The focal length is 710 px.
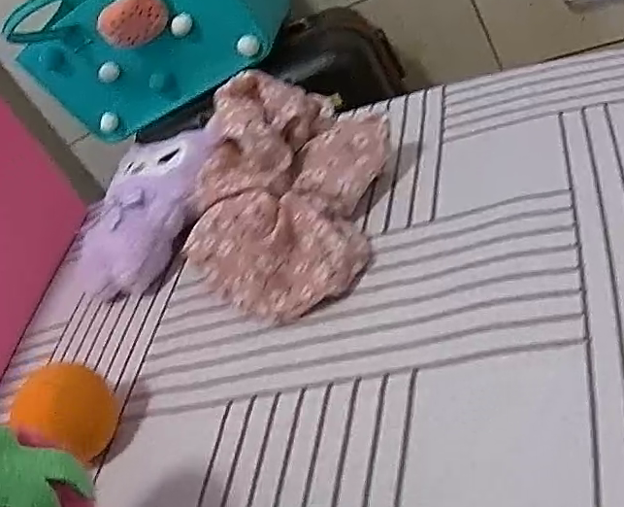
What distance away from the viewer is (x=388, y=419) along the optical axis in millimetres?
215

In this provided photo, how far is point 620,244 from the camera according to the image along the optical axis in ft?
0.744

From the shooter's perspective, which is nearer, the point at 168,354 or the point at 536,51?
the point at 168,354

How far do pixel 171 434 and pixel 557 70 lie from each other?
0.793 feet

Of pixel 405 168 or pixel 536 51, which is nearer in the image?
pixel 405 168

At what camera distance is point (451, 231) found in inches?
10.67

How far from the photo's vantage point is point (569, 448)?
178 millimetres

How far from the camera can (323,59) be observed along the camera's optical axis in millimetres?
880

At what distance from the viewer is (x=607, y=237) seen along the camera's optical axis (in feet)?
0.760

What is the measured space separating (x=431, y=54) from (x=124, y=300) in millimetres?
831

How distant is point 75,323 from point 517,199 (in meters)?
0.226

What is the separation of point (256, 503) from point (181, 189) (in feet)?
0.589

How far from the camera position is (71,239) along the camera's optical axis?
17.47 inches

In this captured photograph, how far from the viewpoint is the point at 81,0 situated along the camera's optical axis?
2.826 feet

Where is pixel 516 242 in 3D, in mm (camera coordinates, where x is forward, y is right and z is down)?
(250, 71, -6)

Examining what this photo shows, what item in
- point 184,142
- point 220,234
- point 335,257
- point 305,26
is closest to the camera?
point 335,257

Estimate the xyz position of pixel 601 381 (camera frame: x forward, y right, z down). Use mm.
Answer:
(189, 81, 33)

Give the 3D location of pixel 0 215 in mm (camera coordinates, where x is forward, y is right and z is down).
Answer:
(391, -177, -30)

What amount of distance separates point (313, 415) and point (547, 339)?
78 mm

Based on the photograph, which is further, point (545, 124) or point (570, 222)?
point (545, 124)

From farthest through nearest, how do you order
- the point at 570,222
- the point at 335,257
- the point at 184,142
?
the point at 184,142, the point at 335,257, the point at 570,222

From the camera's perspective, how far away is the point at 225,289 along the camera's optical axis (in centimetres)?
29.7

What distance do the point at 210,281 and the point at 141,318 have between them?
54 millimetres
